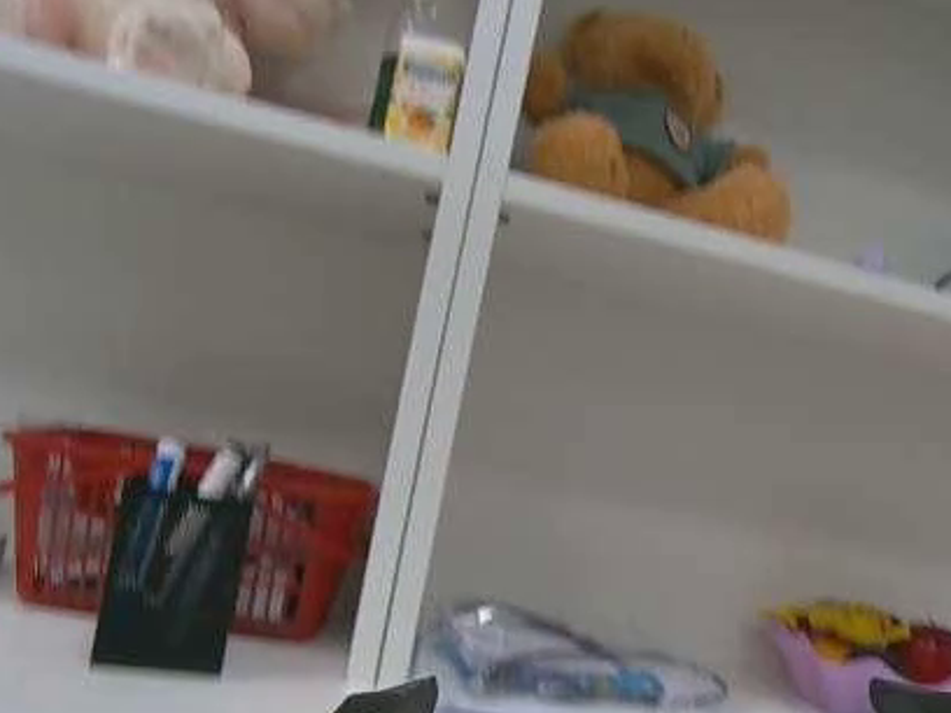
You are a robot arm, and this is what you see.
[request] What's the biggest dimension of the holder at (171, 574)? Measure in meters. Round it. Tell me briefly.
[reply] The physical length of the holder at (171, 574) comes to roughly 0.10 m.
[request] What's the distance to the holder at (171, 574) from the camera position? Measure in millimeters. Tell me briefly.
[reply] The estimated depth of the holder at (171, 574) from the camera is 530 mm.
